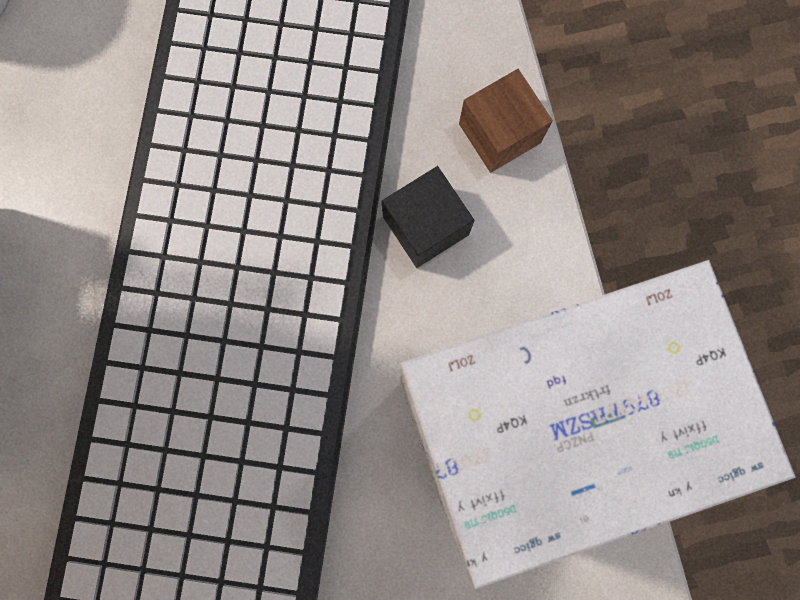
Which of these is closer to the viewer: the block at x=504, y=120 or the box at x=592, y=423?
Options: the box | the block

the box

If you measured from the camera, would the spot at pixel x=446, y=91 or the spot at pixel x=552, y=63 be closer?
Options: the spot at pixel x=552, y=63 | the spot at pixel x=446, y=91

the spot at pixel x=446, y=91

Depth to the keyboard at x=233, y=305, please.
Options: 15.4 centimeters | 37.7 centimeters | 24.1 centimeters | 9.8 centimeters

37.7 centimeters

